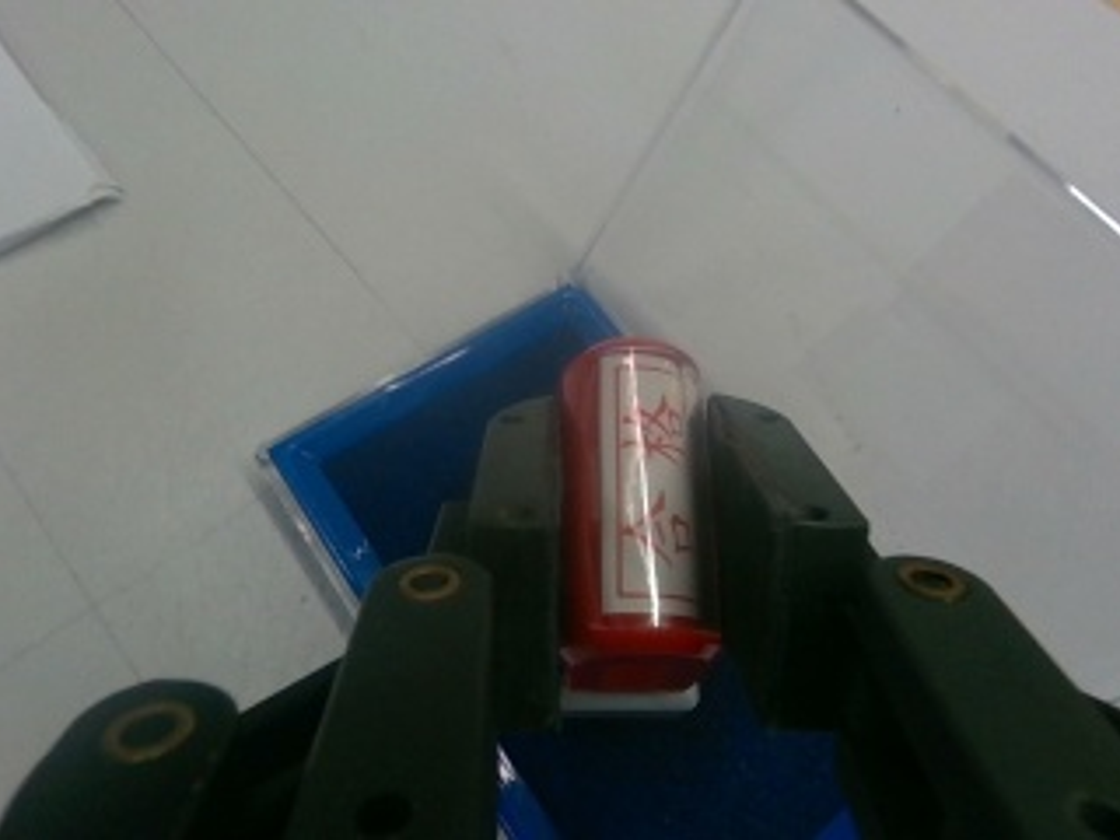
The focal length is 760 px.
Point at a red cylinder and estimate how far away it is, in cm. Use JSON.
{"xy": [642, 638], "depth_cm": 8.3}
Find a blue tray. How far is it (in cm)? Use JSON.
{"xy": [684, 778], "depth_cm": 14.4}
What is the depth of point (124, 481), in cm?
17.0
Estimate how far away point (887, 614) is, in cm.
6.6
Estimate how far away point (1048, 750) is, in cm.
5.1
